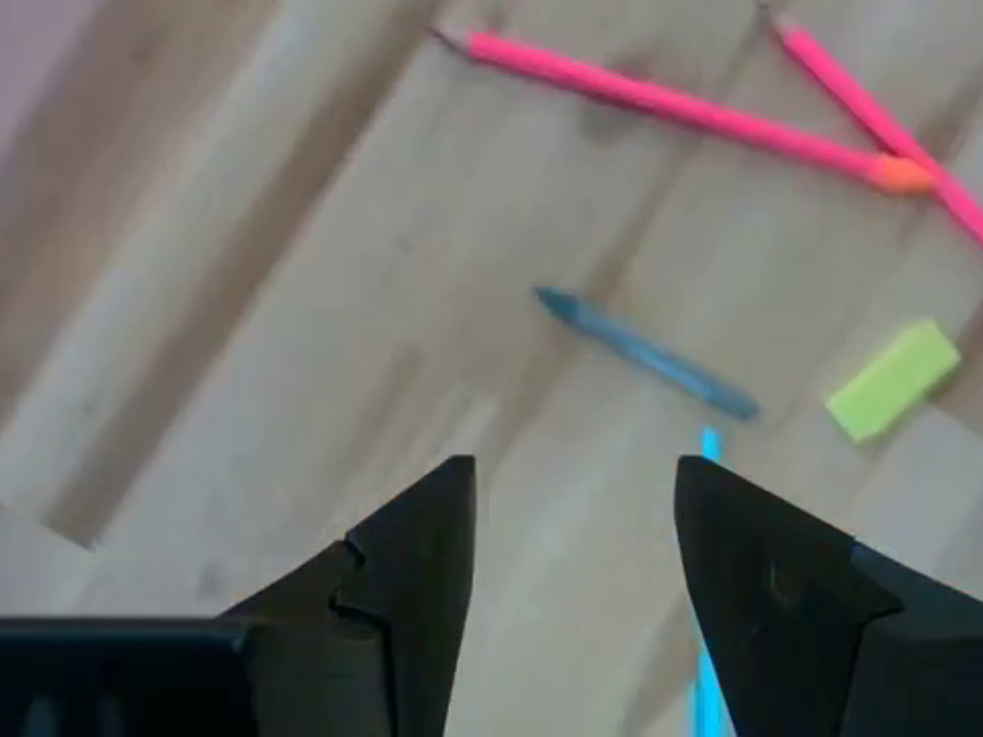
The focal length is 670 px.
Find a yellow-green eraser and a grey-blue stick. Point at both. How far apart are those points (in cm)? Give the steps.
Yellow-green eraser: at (891, 379), depth ≈ 24.4 cm
Grey-blue stick: at (646, 359), depth ≈ 23.2 cm
Difference in the image plane ≈ 9.4 cm
Depth difference = 24.4 - 23.2 = 1.2 cm
Total distance = √(difference in the image plane² + depth difference²) = √(9.4² + 1.2²) = 9.5 cm
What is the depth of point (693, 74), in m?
0.228
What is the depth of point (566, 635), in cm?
24.0
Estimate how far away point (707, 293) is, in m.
0.236
